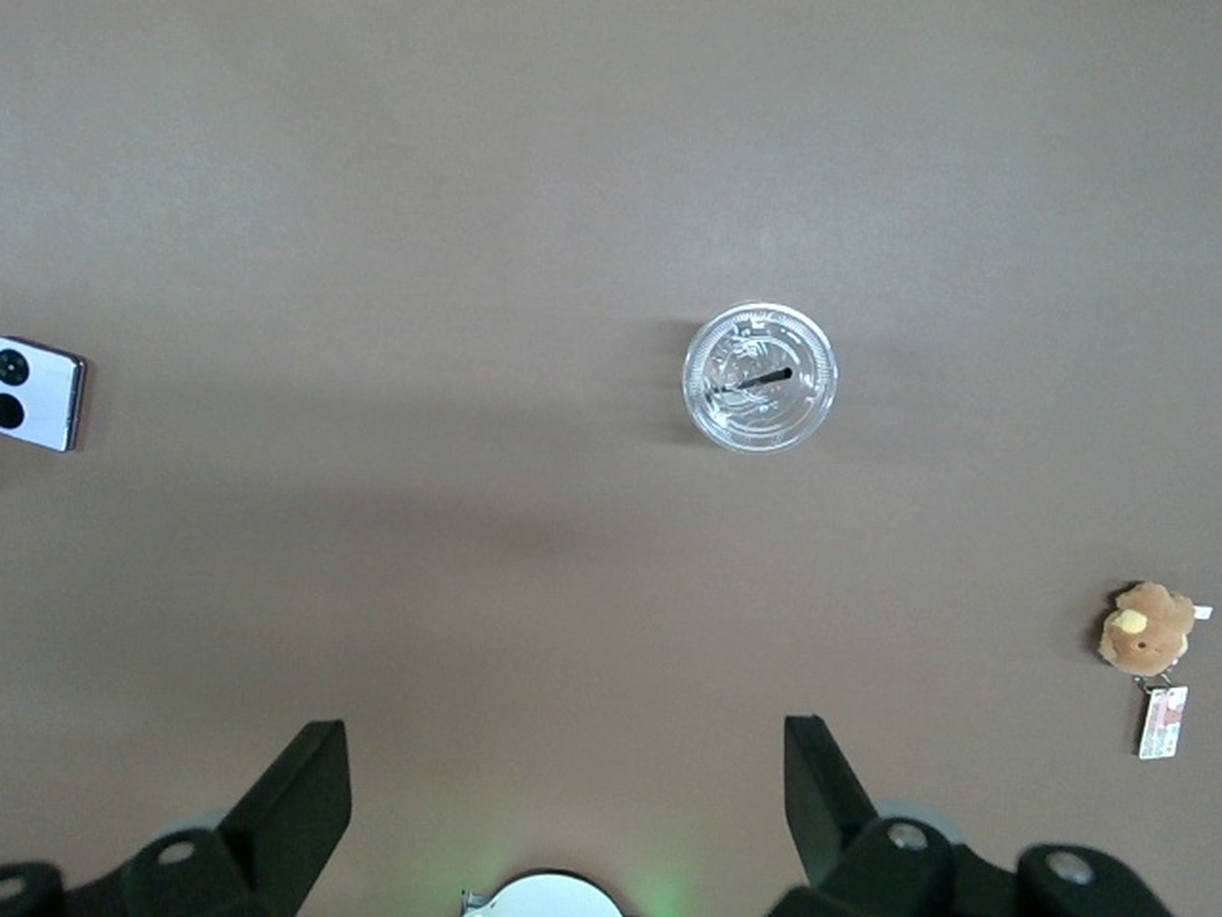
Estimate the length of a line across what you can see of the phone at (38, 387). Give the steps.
Real size ≈ 8.6 cm
Edge pixels: (32, 441), (44, 346)
Apparent size = sqrt((44 - 32)^2 + (441 - 346)^2) = 96 px
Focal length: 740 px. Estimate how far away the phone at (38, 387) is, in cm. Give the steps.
Depth = focal length * real size / apparent size = 740 * 8.6 / 96 = 66.3 cm
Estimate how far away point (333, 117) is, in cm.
59.6
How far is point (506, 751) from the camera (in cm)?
69.9
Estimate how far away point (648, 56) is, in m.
0.572
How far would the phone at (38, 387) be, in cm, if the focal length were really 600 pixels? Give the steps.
Depth = focal length * real size / apparent size = 600 * 8.6 / 96 = 53.8 cm
